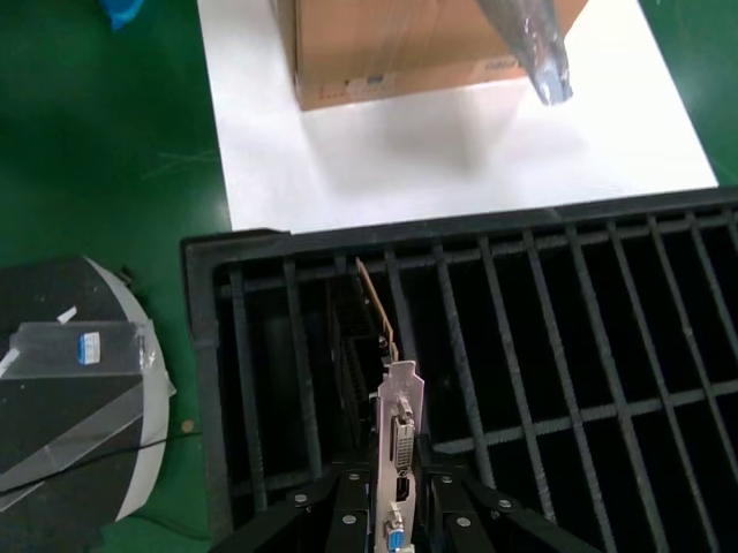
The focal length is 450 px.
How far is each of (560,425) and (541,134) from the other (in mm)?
368

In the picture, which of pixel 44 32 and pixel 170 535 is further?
pixel 44 32

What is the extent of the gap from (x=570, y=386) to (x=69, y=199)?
1115mm

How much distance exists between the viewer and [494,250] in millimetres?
369

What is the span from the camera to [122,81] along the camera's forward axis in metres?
1.12

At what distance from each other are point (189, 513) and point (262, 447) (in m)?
0.78

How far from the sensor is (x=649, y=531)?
1.065 feet

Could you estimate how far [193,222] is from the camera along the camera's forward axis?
3.439ft

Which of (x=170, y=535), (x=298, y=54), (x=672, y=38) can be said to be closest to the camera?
(x=298, y=54)

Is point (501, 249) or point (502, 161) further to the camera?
point (502, 161)

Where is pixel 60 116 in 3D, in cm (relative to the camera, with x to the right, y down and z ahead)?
(-74.6, -39.1, 107.2)

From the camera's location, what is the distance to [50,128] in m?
1.06

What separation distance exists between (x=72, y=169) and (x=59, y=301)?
393 millimetres

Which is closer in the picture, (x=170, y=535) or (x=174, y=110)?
(x=170, y=535)

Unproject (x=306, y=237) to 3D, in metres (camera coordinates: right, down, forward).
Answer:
(-0.047, -0.030, 0.326)

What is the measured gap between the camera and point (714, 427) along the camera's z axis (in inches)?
13.87

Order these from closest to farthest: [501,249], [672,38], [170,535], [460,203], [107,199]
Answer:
[501,249] → [460,203] → [170,535] → [107,199] → [672,38]

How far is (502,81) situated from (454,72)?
3.17 inches

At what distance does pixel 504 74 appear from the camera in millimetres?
553

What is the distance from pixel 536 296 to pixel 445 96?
11.99 inches

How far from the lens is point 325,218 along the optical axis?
49.6 centimetres

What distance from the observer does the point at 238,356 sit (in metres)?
0.32

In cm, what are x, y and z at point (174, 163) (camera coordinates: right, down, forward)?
(-47.3, -28.0, 108.1)
